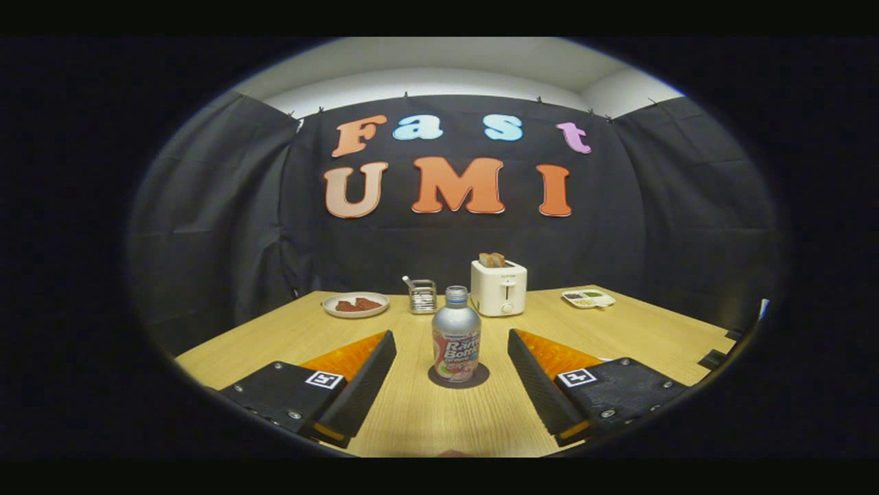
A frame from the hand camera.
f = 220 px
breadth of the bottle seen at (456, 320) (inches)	2.6
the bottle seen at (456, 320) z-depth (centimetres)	28.3
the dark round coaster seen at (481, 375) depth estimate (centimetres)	32.9
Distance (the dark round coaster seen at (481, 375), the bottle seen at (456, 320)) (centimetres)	15.0
